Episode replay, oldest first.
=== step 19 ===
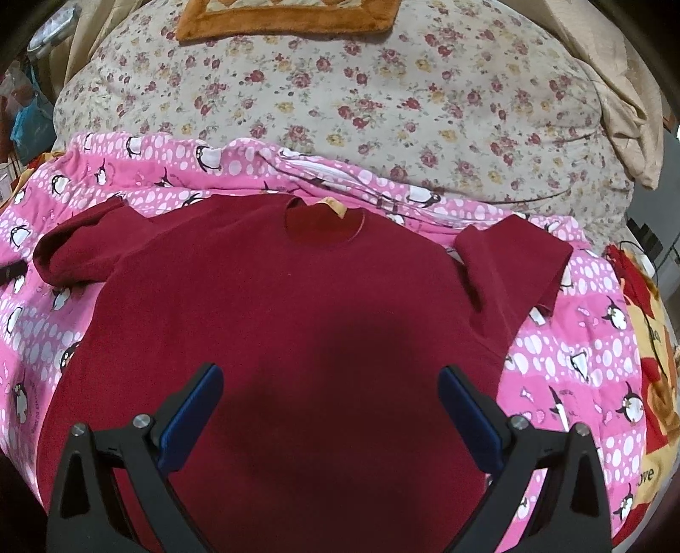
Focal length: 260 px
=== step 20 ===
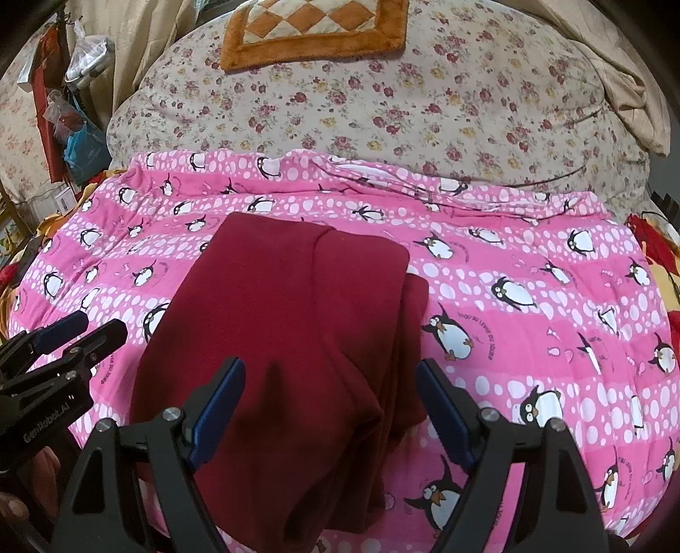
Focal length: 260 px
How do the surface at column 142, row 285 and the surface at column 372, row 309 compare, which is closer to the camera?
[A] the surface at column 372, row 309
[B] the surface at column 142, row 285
[A]
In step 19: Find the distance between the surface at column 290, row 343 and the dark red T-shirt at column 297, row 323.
0.019 m
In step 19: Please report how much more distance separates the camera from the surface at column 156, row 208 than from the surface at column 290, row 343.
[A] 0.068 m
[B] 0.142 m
[B]
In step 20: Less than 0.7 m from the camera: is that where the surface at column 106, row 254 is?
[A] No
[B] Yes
[B]
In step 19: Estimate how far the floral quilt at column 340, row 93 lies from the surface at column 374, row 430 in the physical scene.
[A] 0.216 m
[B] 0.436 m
[B]
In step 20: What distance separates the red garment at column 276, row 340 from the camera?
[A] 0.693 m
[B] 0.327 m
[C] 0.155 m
[C]
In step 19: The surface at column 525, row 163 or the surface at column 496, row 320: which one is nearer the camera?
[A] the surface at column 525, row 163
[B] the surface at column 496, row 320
[B]
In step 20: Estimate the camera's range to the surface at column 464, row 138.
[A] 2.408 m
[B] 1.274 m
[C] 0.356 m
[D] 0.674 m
[C]
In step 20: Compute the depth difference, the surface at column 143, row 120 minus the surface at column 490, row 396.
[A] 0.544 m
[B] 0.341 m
[B]
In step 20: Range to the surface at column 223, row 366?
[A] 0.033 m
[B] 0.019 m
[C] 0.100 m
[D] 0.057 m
[C]
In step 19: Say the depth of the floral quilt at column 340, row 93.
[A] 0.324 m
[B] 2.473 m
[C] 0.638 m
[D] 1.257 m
[A]
